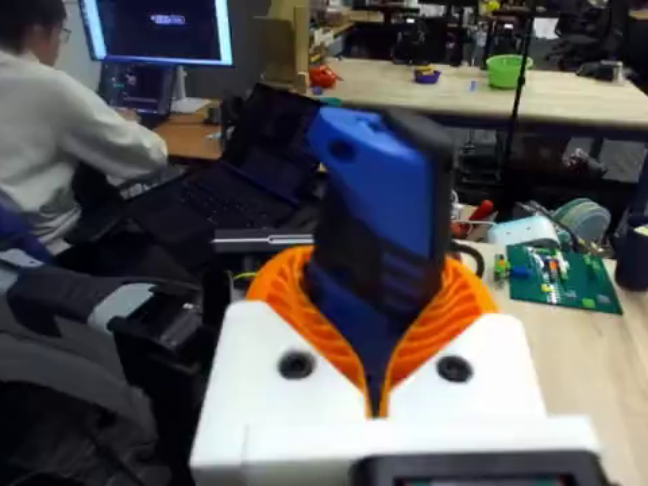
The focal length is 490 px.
### For this image, determine the depth of the surface at (x=68, y=242).
[1] 0.78 m
[2] 1.40 m
2

### I want to know how far the surface at (x=39, y=128) is from the camera.
[1] 0.70 m
[2] 1.39 m
[3] 2.75 m
2

### Can you estimate how far the surface at (x=68, y=242) is from the surface at (x=70, y=115)?
[1] 0.18 m
[2] 0.35 m
[3] 0.09 m
2

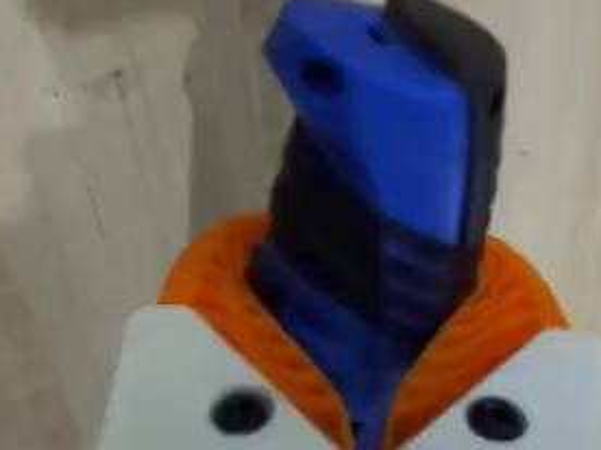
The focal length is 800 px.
### For this image, determine the depth of the surface at (x=473, y=170).
[1] 0.16 m
[2] 0.08 m
1

### I want to know how far the surface at (x=136, y=222) is from the camera.
[1] 0.41 m
[2] 0.28 m
2

### Can you estimate how far the surface at (x=473, y=170) is from the surface at (x=597, y=105)?
[1] 0.18 m
[2] 0.11 m
1

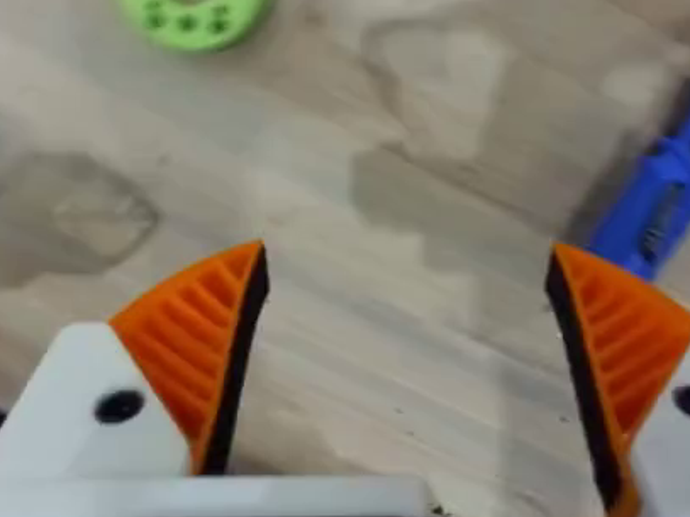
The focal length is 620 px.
### For this image, determine the depth of the surface at (x=490, y=505).
[1] 0.22 m
[2] 0.47 m
2

### I want to know how far the surface at (x=256, y=200) is from the camera.
[1] 0.42 m
[2] 0.10 m
[3] 0.20 m
1

### Can you estimate how far the surface at (x=256, y=200) is from the surface at (x=263, y=121)?
[1] 0.01 m
[2] 0.03 m
[3] 0.05 m
3

